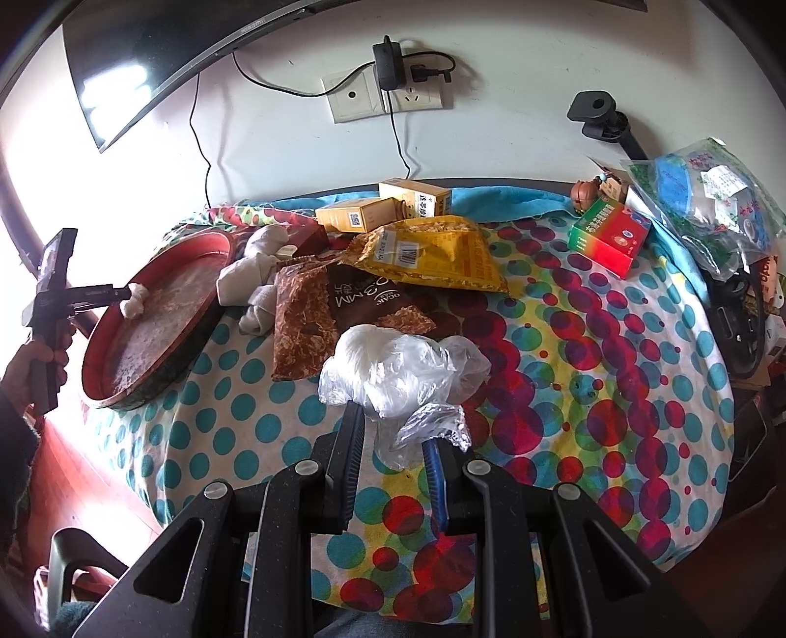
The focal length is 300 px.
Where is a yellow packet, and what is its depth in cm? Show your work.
Pixel: (443, 251)
Edges: (350, 243), (490, 255)
Size in the image = √((490 − 350)² + (255 − 243)²) = 141 px
Real size ≈ 12.1 cm
Depth = focal length × real size / size in the image = 300 × 12.1 / 141 = 25.7 cm
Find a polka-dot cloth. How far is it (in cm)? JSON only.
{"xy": [607, 390], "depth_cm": 17.4}
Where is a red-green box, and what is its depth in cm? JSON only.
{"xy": [609, 233], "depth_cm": 23.5}
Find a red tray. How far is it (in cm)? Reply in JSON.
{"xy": [132, 359], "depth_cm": 30.5}
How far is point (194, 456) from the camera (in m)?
0.20
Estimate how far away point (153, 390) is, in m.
0.24
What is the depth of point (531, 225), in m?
0.31
